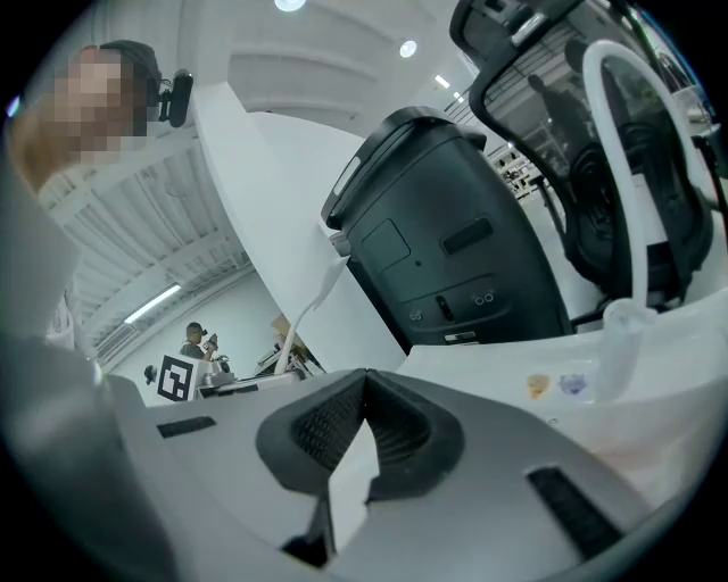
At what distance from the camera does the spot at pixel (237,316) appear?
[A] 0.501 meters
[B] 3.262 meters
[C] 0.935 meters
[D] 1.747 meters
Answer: B
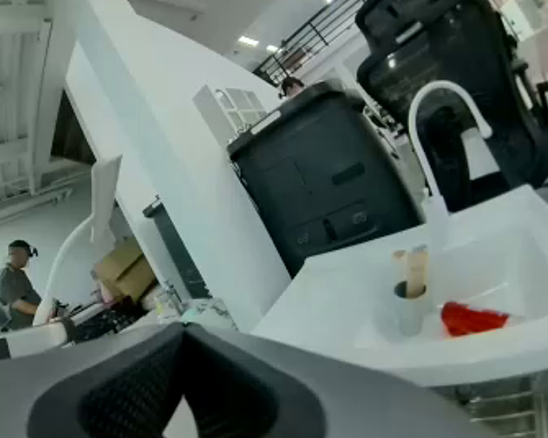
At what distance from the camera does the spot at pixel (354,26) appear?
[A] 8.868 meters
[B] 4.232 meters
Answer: B
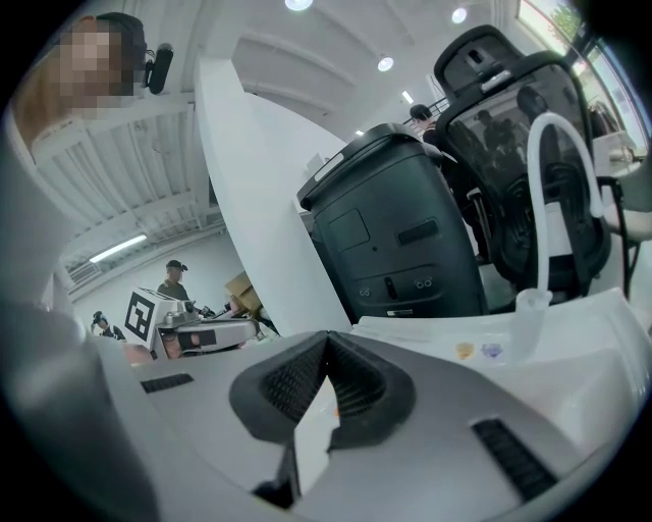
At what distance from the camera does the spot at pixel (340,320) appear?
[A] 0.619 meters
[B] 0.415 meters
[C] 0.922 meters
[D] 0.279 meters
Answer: A
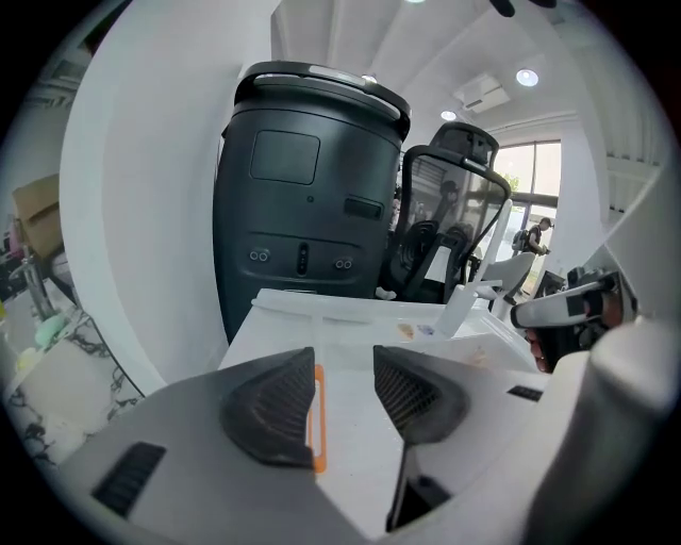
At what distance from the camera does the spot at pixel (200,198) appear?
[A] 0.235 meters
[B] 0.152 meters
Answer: A
